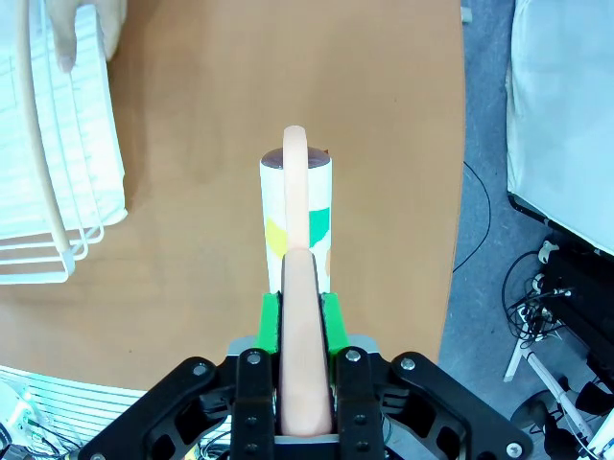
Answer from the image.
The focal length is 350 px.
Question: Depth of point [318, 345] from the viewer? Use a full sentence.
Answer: The distance between the lens and point [318, 345] is 0.120 meters.

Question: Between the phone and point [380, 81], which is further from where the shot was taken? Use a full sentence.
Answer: I can't spot any phone.

